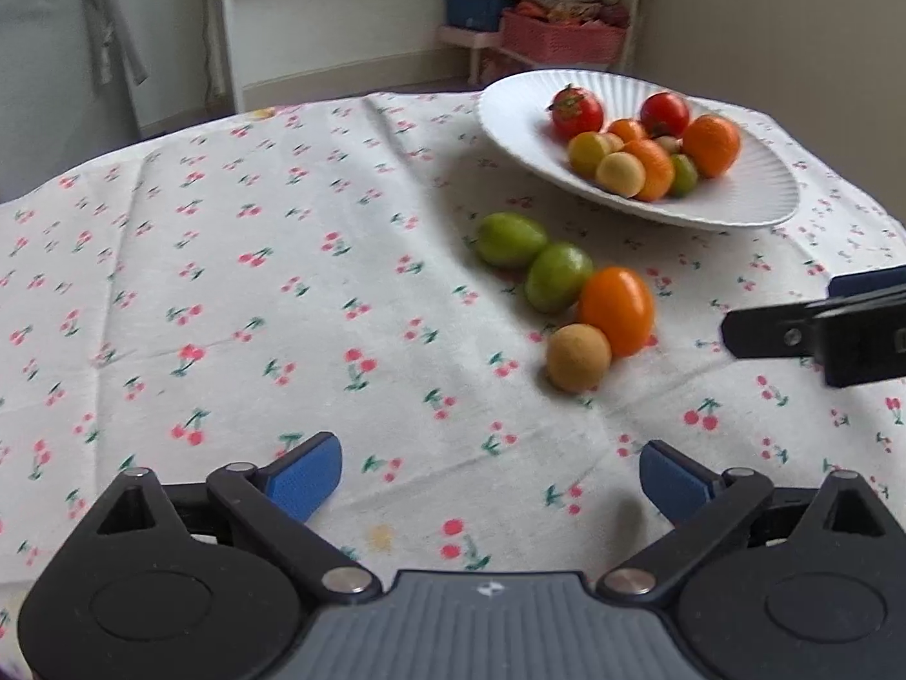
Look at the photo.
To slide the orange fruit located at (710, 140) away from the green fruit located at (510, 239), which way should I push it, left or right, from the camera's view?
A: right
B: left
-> A
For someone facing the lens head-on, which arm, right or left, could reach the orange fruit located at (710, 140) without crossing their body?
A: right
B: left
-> B
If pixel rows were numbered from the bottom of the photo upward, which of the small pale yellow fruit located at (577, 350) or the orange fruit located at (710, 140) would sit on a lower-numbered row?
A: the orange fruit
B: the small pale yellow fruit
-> B
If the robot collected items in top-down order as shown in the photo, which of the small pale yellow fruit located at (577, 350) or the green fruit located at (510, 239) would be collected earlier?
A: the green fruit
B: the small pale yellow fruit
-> A
